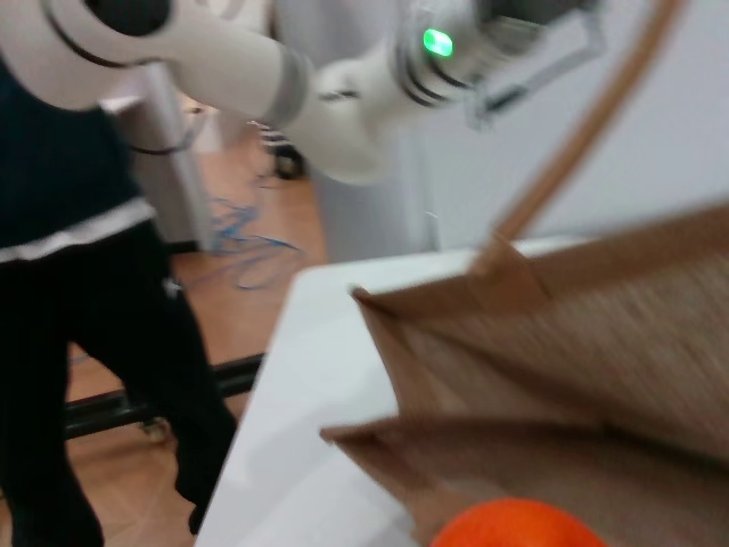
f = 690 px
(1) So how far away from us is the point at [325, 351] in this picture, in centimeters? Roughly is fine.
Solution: Roughly 69 centimeters.
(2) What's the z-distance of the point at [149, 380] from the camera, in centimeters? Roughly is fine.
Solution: Roughly 112 centimeters.
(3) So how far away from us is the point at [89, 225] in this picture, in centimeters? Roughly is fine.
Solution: Roughly 94 centimeters.
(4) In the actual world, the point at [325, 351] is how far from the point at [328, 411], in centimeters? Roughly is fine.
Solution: Roughly 11 centimeters.
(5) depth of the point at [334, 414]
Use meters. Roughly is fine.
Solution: Roughly 0.58 meters.
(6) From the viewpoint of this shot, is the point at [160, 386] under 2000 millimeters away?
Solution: Yep.
